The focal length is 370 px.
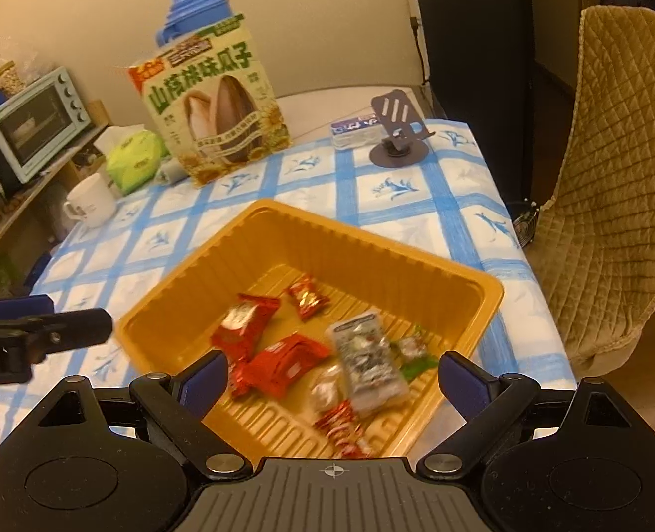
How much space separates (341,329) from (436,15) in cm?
79.3

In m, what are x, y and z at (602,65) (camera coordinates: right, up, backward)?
(0.524, 0.384, -0.489)

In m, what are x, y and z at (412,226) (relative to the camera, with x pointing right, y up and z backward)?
(0.094, 0.044, -0.403)

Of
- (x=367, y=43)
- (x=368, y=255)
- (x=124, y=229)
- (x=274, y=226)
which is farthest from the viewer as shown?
(x=367, y=43)

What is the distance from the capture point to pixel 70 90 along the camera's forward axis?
1095 millimetres

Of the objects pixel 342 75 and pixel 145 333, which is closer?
pixel 145 333

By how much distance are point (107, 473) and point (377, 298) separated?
0.29 m

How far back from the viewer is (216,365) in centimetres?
11.7

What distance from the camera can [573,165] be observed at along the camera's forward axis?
0.68 metres

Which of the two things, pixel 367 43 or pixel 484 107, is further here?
pixel 367 43

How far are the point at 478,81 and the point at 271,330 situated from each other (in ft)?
2.67

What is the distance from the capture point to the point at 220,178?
0.61 m

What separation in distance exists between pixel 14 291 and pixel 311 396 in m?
1.39

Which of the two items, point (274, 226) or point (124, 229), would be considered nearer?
point (274, 226)

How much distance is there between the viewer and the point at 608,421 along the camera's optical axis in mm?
64

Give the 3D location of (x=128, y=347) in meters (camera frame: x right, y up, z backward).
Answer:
(-0.173, -0.070, -0.286)

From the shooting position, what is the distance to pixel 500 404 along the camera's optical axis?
75 millimetres

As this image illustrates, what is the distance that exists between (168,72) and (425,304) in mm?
482

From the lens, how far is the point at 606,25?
0.43 meters

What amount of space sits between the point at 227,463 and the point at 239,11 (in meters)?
1.28

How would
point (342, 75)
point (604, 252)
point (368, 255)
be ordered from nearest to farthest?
point (368, 255)
point (604, 252)
point (342, 75)

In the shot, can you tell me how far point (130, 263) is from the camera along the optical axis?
0.50m

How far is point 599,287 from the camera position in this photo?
61.7cm
